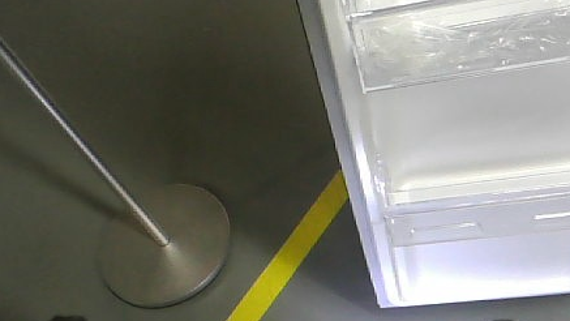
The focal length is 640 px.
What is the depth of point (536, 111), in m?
0.664
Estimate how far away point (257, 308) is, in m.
1.216
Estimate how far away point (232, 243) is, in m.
1.310
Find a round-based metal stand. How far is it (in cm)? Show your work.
Pixel: (146, 273)
Endpoints: (103, 278), (227, 216)
Size in the image = sqrt((227 - 103)^2 + (278 - 216)^2) = 139 px
Physical size: about 28.2 cm
Distance = focal length * physical size / size in the image = 640 * 28.2 / 139 = 129.8 cm
